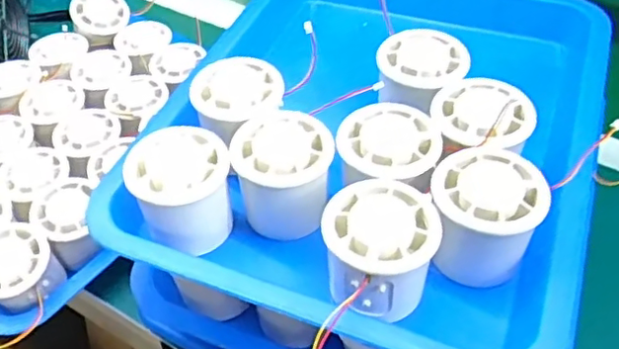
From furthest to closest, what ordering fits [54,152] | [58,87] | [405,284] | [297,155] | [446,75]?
1. [58,87]
2. [54,152]
3. [446,75]
4. [297,155]
5. [405,284]

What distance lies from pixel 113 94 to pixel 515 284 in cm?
39.1

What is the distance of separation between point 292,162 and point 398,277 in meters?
0.09

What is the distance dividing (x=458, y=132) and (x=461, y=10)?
0.780 feet

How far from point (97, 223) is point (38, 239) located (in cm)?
12.9

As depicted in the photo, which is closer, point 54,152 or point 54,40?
point 54,152

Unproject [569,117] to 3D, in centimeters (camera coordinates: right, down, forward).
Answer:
(16.6, -3.7, 40.3)

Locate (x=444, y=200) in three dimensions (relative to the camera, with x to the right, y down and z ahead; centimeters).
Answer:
(6.8, 1.3, 31.6)

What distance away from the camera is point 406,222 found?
305mm

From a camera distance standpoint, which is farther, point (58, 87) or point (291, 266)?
point (58, 87)

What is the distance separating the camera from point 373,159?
1.108 feet

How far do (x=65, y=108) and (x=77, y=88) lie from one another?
28 millimetres

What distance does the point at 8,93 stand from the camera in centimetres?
56.0

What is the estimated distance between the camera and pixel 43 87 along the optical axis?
1.837 feet

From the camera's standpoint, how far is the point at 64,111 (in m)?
0.55

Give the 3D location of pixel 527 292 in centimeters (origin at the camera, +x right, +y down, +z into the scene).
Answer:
(11.3, 6.1, 32.5)

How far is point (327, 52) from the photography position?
1.770 ft

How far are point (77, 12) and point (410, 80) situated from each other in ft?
1.27

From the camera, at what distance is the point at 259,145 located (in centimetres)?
34.6

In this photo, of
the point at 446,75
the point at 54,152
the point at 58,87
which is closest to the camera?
the point at 446,75

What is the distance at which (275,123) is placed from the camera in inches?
14.08

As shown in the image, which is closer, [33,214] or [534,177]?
[534,177]

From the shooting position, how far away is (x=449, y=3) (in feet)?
1.81
